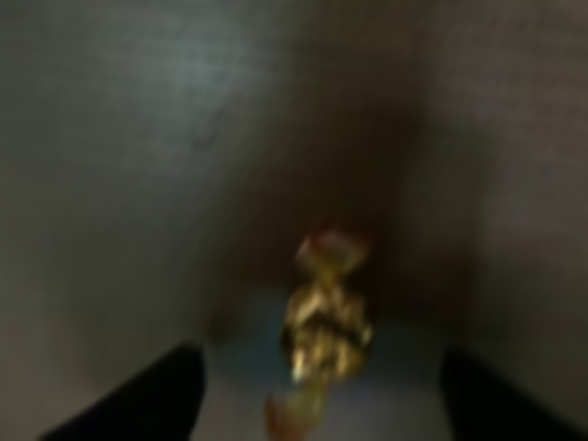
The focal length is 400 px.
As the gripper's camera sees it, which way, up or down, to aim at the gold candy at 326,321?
up
